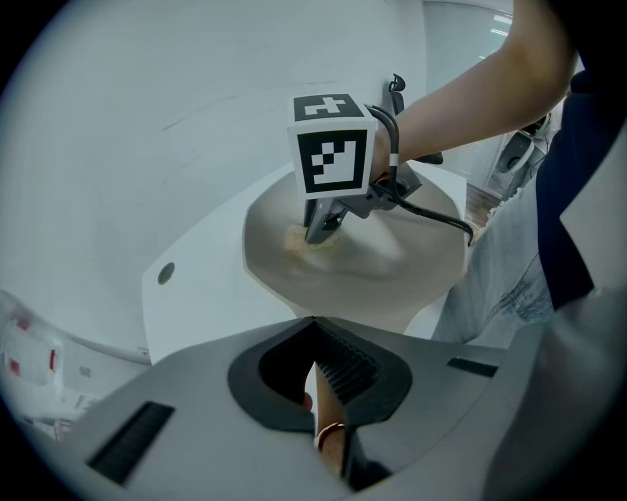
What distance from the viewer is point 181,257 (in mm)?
331

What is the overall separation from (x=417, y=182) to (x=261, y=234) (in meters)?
0.232

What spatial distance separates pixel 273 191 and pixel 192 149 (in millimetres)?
507

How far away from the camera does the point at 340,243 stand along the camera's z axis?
270 mm

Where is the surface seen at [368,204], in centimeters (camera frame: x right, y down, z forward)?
(6.3, -5.3, 16.5)

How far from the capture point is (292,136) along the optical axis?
0.093 m

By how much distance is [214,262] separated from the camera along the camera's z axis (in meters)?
0.303

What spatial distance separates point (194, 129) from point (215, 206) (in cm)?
33.4

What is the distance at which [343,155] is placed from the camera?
107mm

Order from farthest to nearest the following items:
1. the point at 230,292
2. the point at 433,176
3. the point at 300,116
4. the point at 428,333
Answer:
the point at 433,176 > the point at 230,292 > the point at 428,333 > the point at 300,116

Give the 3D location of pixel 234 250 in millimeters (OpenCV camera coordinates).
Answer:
(-176, 1, 314)

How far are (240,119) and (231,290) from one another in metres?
0.689

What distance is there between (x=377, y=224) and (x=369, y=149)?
0.191 m

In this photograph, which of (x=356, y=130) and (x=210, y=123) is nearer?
(x=356, y=130)

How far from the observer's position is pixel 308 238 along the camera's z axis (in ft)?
0.812

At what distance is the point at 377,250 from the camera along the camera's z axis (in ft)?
0.818

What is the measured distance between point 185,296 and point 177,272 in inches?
3.57

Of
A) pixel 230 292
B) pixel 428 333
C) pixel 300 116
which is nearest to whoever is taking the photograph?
pixel 300 116

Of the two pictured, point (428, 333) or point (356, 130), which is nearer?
point (356, 130)

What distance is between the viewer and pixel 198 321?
0.740 ft

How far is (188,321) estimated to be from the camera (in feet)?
0.741

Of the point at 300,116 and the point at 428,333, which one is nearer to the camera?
the point at 300,116

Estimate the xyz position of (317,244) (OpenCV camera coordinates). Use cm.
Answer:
(0.7, -1.0, 26.0)
